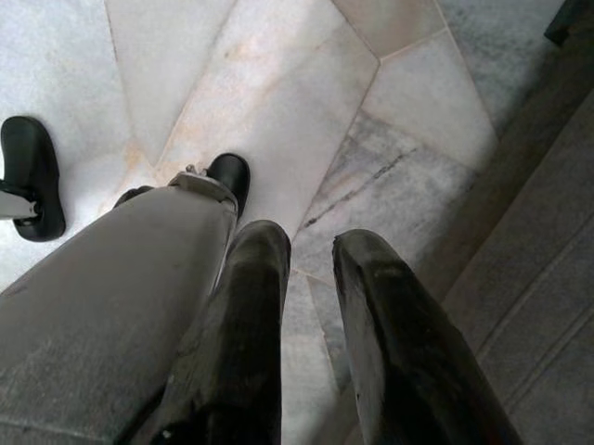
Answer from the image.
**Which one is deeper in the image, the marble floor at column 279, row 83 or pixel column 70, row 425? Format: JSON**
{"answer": "marble floor at column 279, row 83"}

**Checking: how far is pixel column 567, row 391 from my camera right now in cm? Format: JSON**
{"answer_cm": 34.2}

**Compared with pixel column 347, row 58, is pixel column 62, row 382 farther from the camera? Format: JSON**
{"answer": false}

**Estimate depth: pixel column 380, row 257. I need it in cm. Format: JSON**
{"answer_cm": 7.9}

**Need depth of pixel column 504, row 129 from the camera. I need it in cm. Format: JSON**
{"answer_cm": 64.0}

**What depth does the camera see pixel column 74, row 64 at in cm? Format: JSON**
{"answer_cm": 57.0}

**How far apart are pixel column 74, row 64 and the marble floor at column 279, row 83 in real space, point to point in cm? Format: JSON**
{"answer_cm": 31.2}

